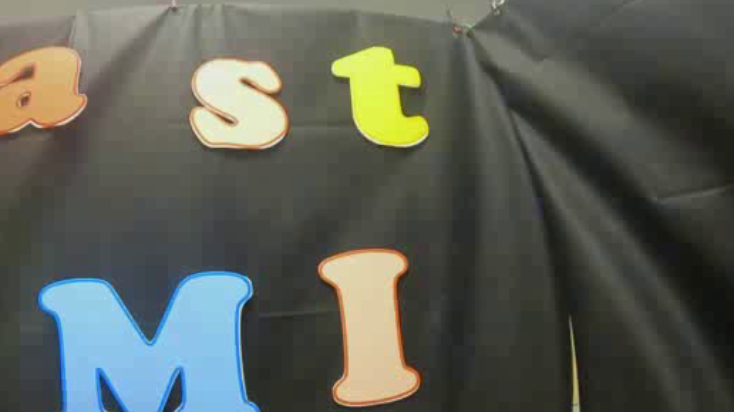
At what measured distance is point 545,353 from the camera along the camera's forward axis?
799 millimetres

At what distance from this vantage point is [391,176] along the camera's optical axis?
90.9 cm

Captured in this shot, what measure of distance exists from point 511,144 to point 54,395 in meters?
1.03

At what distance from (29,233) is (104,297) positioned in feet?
0.61

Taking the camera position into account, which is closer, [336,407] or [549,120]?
[336,407]

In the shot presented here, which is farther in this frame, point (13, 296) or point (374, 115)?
point (374, 115)

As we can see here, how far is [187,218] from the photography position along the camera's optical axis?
28.41 inches

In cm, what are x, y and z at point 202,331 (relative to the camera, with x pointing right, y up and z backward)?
(-25.7, -22.6, -66.3)

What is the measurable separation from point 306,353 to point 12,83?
0.83 meters

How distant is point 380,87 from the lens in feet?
3.25

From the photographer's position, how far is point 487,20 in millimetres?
1119

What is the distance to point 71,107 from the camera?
70.3 centimetres

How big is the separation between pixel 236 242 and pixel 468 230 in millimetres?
454

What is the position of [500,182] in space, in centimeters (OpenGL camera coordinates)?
(28.2, 6.4, -93.1)

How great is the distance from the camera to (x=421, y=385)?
76.2 cm

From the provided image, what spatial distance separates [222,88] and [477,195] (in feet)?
1.84

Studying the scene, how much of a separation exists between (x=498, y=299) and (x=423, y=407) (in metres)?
0.27

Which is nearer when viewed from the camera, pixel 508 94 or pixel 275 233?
pixel 275 233

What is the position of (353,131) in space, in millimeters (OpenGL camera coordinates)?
(-21, 171, -920)

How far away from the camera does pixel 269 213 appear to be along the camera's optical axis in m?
0.78

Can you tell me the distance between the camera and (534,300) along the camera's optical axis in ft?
2.75
